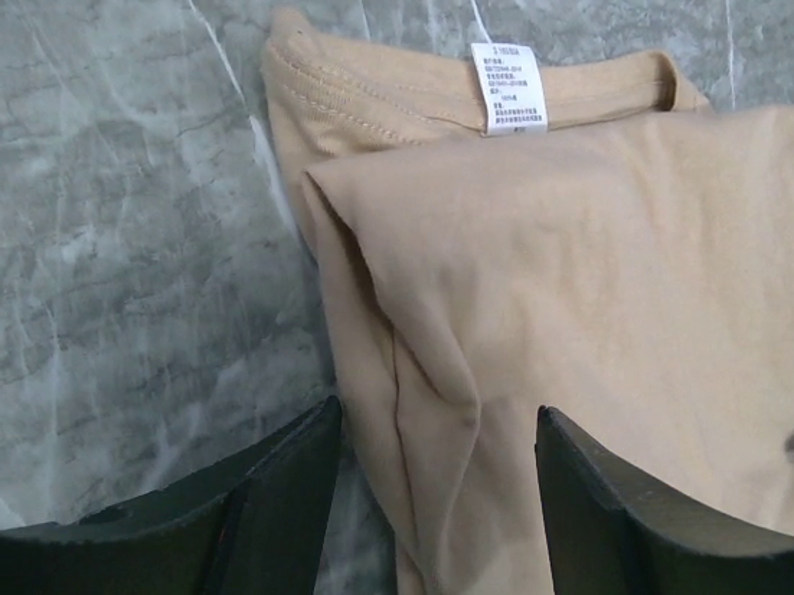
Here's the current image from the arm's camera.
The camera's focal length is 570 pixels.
### Check whether the end effector's approach axis comes within 1.1 in of the small white label.
No.

### From the tips of the fingers, how far forward along the approach axis is the tan cloth @ (626, 273)?
Approximately 2.5 in.

### Sideways adjustment for the tan cloth @ (626, 273)?
2.5 in to the right.

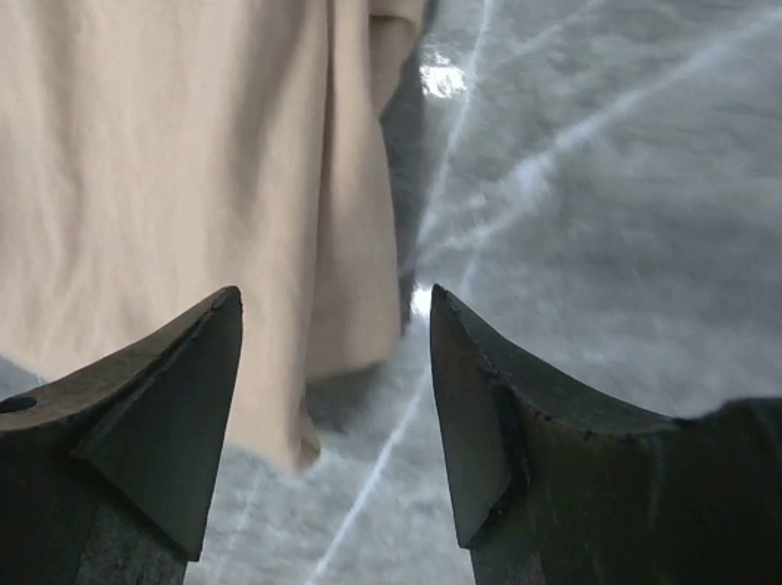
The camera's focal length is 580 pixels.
### From the tips of the fingers, how far forward along the approach axis is the tan cloth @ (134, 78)?
Approximately 3.4 in.

### Sideways adjustment for the tan cloth?
2.8 in to the left.

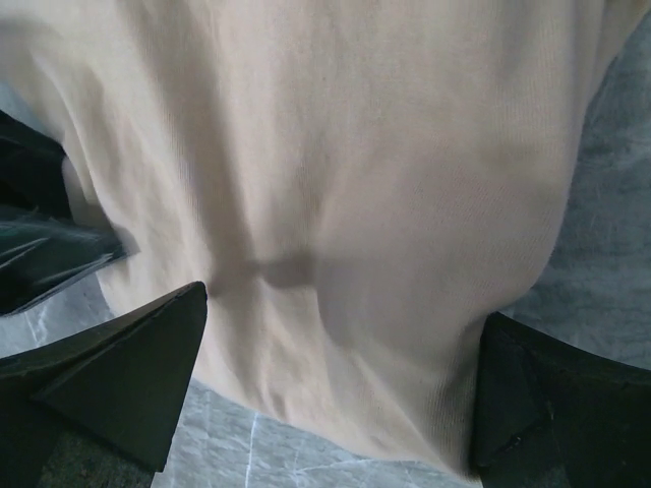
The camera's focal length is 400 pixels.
### From the tips of the fingers, how far forward along the approach axis is the tan cloth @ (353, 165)?
Approximately 0.9 in.

### Sideways adjustment for the tan cloth?
0.5 in to the right.

